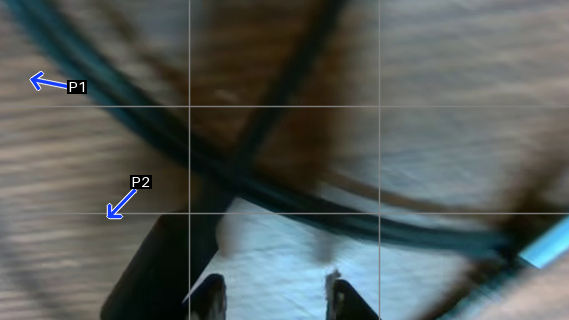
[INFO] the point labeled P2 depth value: 10.2cm
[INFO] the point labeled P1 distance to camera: 8.8cm
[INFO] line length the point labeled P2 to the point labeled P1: 3.7cm
